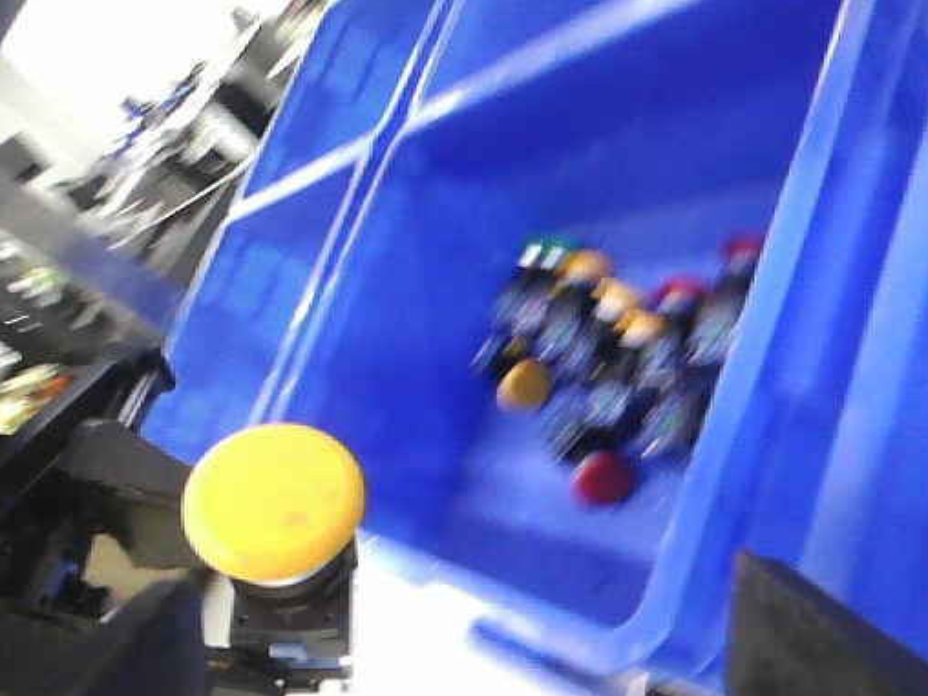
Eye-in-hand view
Q1. Would a 2 centimetres slot accommodate the yellow button located at <276, 499> widthwise? Format: JSON
A1. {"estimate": false}

Q2. What's the z-distance of the yellow button located at <276, 499> from the camera, in centimeters? Format: JSON
A2. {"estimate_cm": 18.8}

